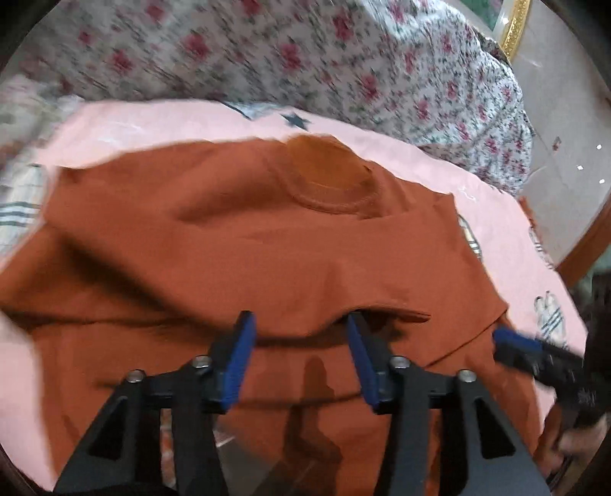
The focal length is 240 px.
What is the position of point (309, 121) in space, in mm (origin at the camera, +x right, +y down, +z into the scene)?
(13, -189, 293)

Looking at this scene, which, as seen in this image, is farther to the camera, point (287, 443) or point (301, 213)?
point (301, 213)

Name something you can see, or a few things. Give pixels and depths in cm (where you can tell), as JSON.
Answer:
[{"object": "rust-orange sweater", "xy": [229, 248]}, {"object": "pink sheet", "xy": [152, 122], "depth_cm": 21.6}]

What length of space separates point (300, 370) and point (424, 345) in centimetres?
12.1

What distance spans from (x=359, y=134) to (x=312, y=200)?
18.8 cm

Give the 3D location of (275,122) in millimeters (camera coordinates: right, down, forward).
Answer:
(-33, -175, 271)

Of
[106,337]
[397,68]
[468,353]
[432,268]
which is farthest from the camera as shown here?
[397,68]

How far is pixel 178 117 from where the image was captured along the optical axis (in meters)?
0.23

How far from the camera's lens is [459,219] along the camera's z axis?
0.30 metres

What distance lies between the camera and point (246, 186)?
18.9 centimetres

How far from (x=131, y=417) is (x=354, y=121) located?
43.9 centimetres

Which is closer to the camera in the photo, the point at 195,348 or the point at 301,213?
the point at 195,348

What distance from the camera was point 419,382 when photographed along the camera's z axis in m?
0.06

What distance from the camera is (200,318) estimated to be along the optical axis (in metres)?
0.12

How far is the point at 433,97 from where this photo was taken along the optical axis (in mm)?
314

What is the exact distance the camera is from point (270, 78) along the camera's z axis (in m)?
0.28

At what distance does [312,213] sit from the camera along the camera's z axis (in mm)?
218

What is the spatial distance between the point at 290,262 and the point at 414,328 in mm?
130
